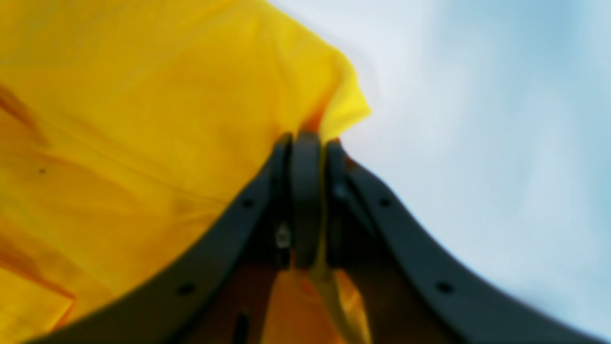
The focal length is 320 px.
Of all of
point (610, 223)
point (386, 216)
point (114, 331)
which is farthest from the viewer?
point (610, 223)

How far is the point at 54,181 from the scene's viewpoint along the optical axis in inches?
5.43

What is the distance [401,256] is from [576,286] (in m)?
0.108

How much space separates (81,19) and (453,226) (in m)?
0.176

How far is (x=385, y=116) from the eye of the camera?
136mm

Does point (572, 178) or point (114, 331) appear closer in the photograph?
point (114, 331)

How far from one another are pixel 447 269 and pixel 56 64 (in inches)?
6.44

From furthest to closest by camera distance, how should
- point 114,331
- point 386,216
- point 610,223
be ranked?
point 610,223
point 386,216
point 114,331

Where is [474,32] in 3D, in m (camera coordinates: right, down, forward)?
(0.068, -0.056, 0.127)

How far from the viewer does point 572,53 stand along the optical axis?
0.397 feet

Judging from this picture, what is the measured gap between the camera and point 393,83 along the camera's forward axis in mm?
134

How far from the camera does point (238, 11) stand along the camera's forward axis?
0.425ft

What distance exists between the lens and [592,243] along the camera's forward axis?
0.121 metres

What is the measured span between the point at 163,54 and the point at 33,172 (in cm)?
7.4

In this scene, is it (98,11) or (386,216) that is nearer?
(386,216)

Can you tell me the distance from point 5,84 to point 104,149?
0.051 meters

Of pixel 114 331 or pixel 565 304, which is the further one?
pixel 565 304

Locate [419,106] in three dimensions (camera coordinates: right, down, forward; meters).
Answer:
(0.048, -0.027, 0.133)

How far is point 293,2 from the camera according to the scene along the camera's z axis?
14.1cm

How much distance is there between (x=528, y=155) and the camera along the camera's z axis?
4.96 inches

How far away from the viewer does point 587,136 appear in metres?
0.121

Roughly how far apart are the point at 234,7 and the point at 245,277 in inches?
4.22

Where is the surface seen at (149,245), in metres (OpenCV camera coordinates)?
(-0.062, 0.029, 0.131)
